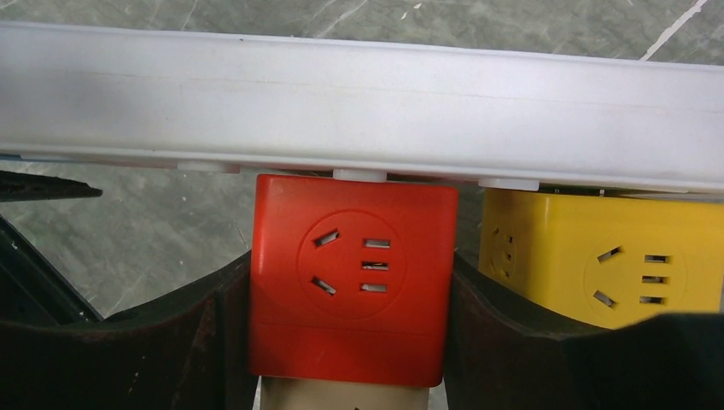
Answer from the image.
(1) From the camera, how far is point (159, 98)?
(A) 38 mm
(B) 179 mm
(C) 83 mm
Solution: (C)
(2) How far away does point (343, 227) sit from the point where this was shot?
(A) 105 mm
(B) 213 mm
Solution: (A)
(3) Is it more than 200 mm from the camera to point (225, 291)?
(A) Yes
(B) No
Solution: (B)
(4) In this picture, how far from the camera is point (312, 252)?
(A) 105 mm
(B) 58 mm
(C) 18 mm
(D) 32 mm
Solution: (A)
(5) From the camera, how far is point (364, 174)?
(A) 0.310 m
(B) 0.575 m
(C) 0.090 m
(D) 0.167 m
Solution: (C)
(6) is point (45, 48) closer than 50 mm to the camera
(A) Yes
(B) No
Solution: (B)
